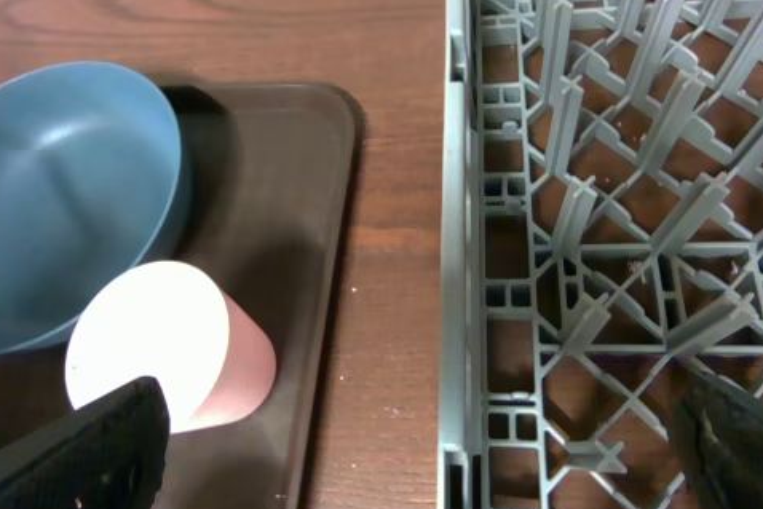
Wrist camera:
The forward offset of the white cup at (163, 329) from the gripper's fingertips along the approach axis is twelve centimetres.
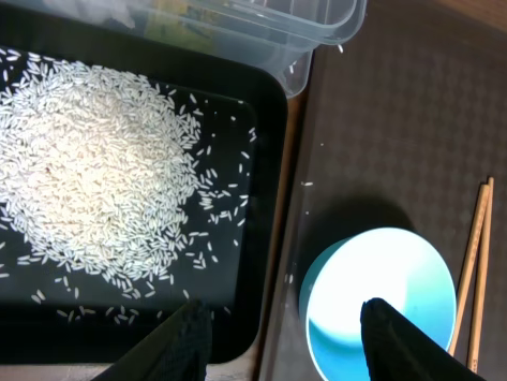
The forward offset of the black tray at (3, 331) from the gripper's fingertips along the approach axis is eight centimetres.
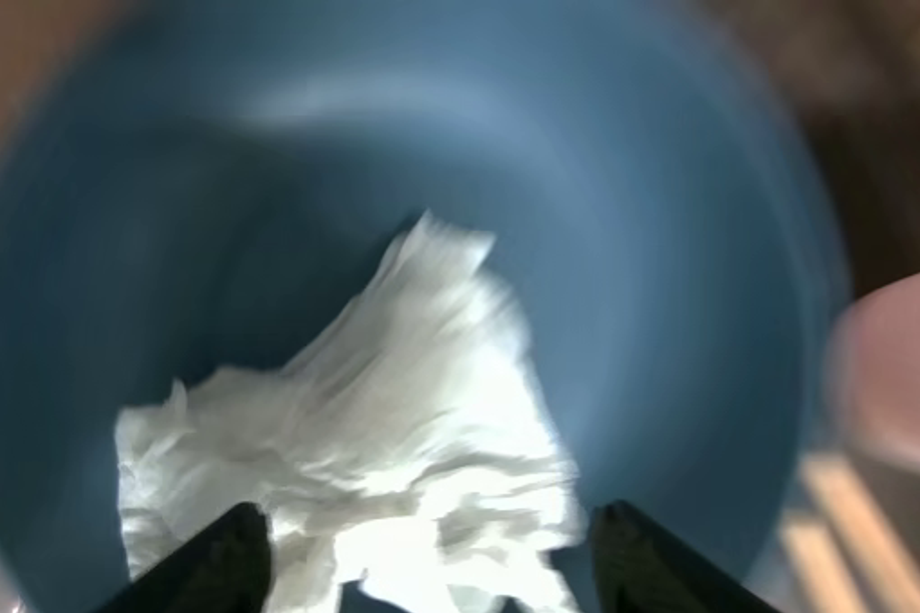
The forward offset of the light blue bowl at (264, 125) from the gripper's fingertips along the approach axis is eleven centimetres.
